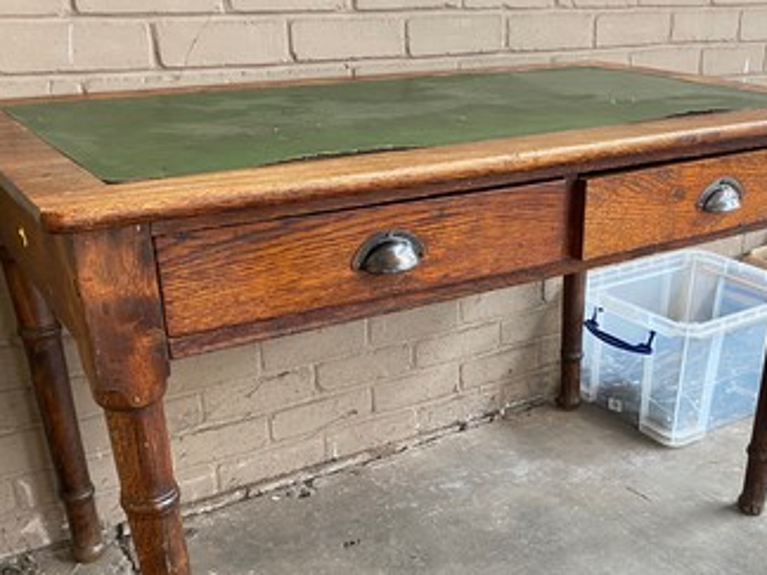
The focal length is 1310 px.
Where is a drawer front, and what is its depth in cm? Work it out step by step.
Location: (332, 254)
Opposite edges: (162, 287), (564, 221)
Size in the image = sqrt((564 - 162)**2 + (287 - 221)**2) = 407 px
Real size ~ 48.4 cm
Distance = focal length * real size / size in the image = 1310 * 48.4 / 407 = 155.8 cm
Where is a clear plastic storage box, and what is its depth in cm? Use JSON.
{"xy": [678, 341], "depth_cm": 254.3}
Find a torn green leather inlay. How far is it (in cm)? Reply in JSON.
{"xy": [361, 117], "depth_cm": 179.8}
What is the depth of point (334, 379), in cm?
240.7
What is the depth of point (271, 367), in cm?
230.9
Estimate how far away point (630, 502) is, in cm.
239.7
